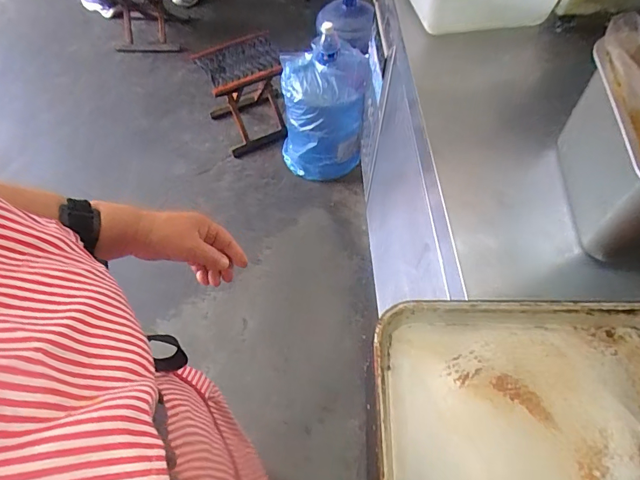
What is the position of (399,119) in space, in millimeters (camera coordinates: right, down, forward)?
(198, -301, 1062)

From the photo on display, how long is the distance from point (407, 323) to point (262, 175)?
1.299 metres

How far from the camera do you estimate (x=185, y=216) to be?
46.1 centimetres

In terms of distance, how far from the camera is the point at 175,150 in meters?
1.741

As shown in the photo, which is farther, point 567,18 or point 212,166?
point 212,166

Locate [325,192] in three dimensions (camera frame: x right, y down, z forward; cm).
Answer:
(2.1, -17.8, 158.4)

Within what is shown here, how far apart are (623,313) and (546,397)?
107 millimetres

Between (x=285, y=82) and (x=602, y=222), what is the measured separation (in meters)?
1.086

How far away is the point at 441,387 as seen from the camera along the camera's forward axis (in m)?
0.369

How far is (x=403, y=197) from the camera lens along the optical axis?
4.166ft

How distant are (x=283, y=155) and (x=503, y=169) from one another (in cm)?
83.7

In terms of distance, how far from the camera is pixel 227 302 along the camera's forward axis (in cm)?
138.7

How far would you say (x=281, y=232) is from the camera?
1494mm

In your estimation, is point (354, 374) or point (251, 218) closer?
point (354, 374)

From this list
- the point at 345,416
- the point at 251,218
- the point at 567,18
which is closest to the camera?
the point at 567,18

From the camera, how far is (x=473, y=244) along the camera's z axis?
1223mm

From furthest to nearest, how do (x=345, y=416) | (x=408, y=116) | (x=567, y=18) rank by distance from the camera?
(x=345, y=416), (x=408, y=116), (x=567, y=18)

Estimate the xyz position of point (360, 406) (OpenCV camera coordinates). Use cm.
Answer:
(11.2, 46.1, 118.0)

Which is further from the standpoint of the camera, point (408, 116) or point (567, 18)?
point (408, 116)

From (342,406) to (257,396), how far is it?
0.845 ft

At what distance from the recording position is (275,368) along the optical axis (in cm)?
128.9

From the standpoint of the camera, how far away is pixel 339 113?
139.2 cm

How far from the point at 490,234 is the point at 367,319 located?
1.444ft
